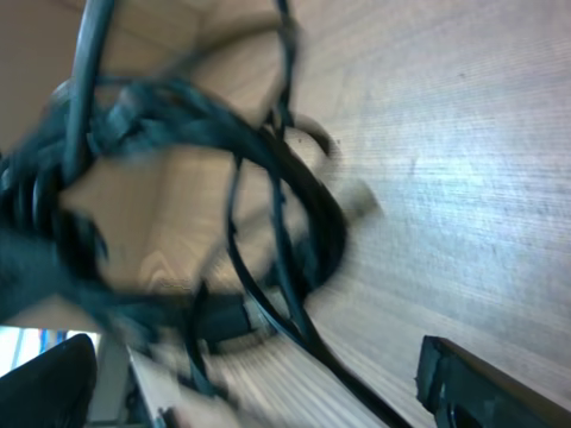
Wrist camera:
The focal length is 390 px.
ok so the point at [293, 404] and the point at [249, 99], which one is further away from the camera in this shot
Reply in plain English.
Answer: The point at [249, 99] is further.
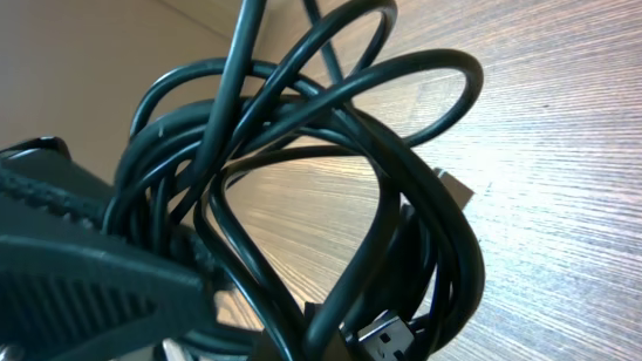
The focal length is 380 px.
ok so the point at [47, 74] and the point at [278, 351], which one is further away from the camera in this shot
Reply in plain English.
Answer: The point at [47, 74] is further.
